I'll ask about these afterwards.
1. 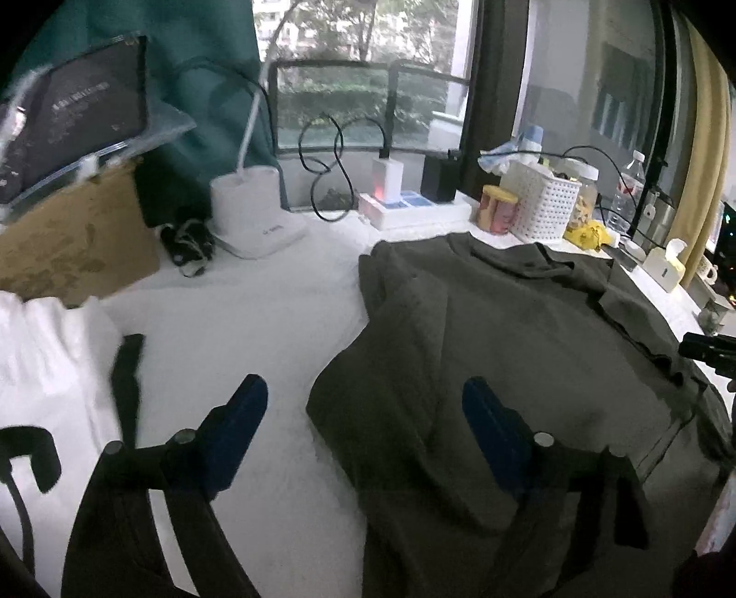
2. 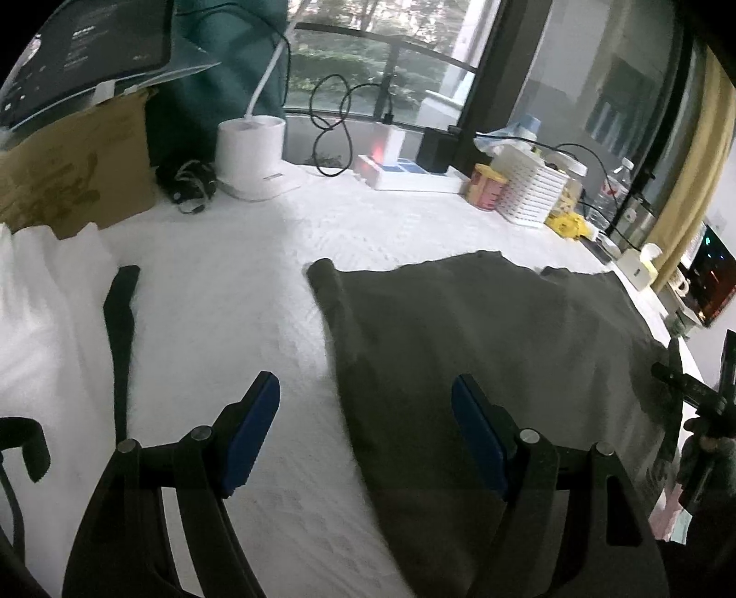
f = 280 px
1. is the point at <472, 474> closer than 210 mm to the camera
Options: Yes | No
Yes
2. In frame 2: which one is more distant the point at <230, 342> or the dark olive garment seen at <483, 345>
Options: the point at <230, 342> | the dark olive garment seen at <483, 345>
the dark olive garment seen at <483, 345>
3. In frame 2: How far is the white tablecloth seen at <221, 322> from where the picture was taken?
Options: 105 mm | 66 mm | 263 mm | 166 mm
166 mm
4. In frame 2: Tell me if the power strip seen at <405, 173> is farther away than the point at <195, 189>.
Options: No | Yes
Yes
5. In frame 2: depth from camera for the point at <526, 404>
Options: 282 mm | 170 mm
170 mm
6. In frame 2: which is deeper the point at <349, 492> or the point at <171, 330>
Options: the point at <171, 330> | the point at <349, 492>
the point at <171, 330>
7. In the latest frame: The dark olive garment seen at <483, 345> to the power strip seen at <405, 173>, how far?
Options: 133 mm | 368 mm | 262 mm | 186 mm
262 mm
